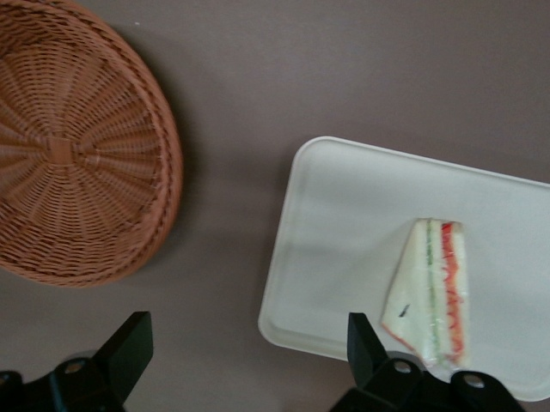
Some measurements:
For the TCP to aim directly at the woven round basket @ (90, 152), the required in-plane correction is 18.9 cm left and 8.2 cm up.
In the pointing direction, the distance still to close between the jaws and the woven round basket is 21.4 cm.
Seen from the wrist camera, the smooth tray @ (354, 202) sits off the gripper axis vertically, at 2.7 cm up.
Compared with the fingertips, the smooth tray sits off to the side by 9.8 cm right.
